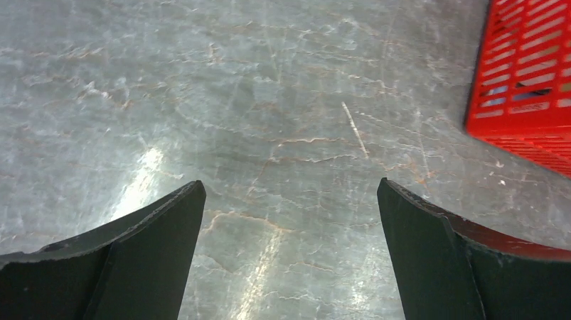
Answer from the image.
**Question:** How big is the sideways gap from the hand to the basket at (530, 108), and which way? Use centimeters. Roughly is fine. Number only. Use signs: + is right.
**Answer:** 24

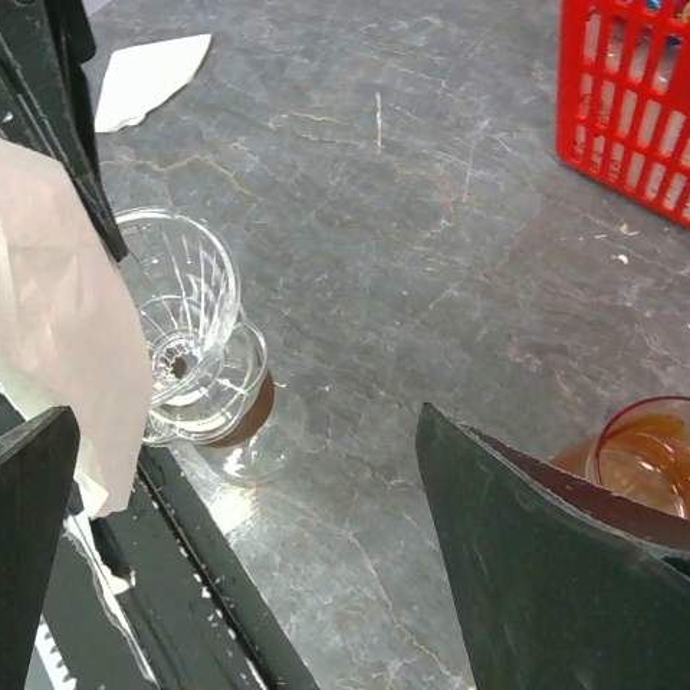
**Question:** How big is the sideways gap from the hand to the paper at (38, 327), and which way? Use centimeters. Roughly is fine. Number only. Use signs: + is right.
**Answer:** -5

